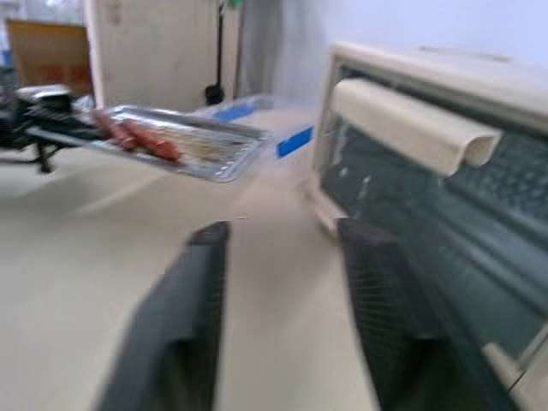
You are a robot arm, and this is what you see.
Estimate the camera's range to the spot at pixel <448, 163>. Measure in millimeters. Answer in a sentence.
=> The photo places the spot at pixel <448, 163> at a depth of 187 mm.
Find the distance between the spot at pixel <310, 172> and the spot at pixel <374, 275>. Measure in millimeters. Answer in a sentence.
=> The distance separating the spot at pixel <310, 172> and the spot at pixel <374, 275> is roughly 325 mm.
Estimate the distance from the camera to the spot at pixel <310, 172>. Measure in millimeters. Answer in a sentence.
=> The spot at pixel <310, 172> lies at roughly 390 mm from the camera.
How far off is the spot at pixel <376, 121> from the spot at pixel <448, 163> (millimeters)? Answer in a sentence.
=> The 3D distance between the spot at pixel <448, 163> and the spot at pixel <376, 121> comes to 69 mm.
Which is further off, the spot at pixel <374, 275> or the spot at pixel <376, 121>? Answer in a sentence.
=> Comparing how far the spot at pixel <374, 275> and the spot at pixel <376, 121> are from the camera, the farther is the spot at pixel <376, 121>.
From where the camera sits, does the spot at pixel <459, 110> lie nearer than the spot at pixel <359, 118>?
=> yes
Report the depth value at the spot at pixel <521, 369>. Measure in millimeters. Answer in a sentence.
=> From the lens, the spot at pixel <521, 369> is about 206 mm away.
